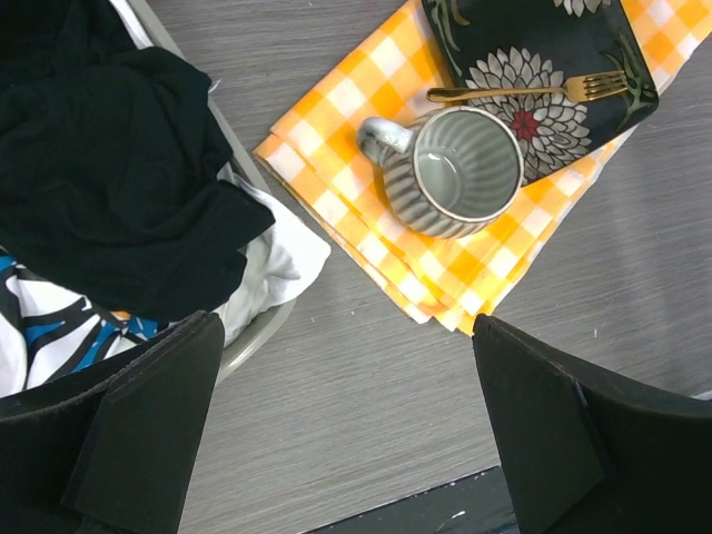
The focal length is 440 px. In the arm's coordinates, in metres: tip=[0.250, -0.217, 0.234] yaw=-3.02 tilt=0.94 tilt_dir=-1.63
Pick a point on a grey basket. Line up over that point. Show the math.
Grey basket: at (268, 322)
Spot straight below the gripper: (294, 305)
Gap right in the picture ≈ -0.016 m
Gap up in the picture ≈ -0.011 m
Picture right, in the arm's axes = (cos(yaw), sin(yaw)) = (cos(-3.02), sin(-3.02)) = (-0.993, -0.121)
Picture up, in the arm's axes = (-sin(yaw), cos(yaw)) = (0.121, -0.993)
Move = gap right × picture right + gap up × picture up = -0.016 × (-0.993, -0.121) + (-0.011) × (0.121, -0.993) = (0.015, 0.013) m
Goal = tip + move = (0.250, -0.217) + (0.015, 0.013) = (0.265, -0.204) m
Length of the move = √(0.015² + 0.013²) = 0.01985 m
Lined up to begin with (within 0.02 m)? 0.01985 < 0.02, so yes
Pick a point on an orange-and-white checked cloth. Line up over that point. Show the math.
Orange-and-white checked cloth: at (448, 280)
Spot straight below the gripper: (294, 305)
Gap right in the picture ≈ 0.139 m
Gap up in the picture ≈ 0.018 m
Picture right, in the arm's axes = (cos(yaw), sin(yaw)) = (cos(-3.02), sin(-3.02)) = (-0.993, -0.121)
Picture up, in the arm's axes = (-sin(yaw), cos(yaw)) = (0.121, -0.993)
Move = gap right × picture right + gap up × picture up = 0.139 × (-0.993, -0.121) + 0.018 × (0.121, -0.993) = (-0.136, -0.035) m
Goal = tip + move = (0.250, -0.217) + (-0.136, -0.035) = (0.114, -0.252) m
Length of the move = √((-0.136)² + (-0.035)²) = 0.140 m
Lined up to begin with (within 0.02 m)? 0.140 ≥ 0.02, so no
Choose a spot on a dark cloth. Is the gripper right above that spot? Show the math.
Dark cloth: at (117, 210)
Spot straight below the gripper: (294, 305)
Gap right in the picture ≈ -0.106 m
Gap up in the picture ≈ 0.056 m
Picture right, in the arm's axes = (cos(yaw), sin(yaw)) = (cos(-3.02), sin(-3.02)) = (-0.993, -0.121)
Picture up, in the arm's axes = (-sin(yaw), cos(yaw)) = (0.121, -0.993)
Move = gap right × picture right + gap up × picture up = -0.106 × (-0.993, -0.121) + 0.056 × (0.121, -0.993) = (0.112, -0.043) m
Goal = tip + move = (0.250, -0.217) + (0.112, -0.043) = (0.362, -0.260) m
Length of the move = √(0.112² + (-0.043)²) = 0.120 m
Lined up (within 0.02 m)? 0.120 ≥ 0.02, so no
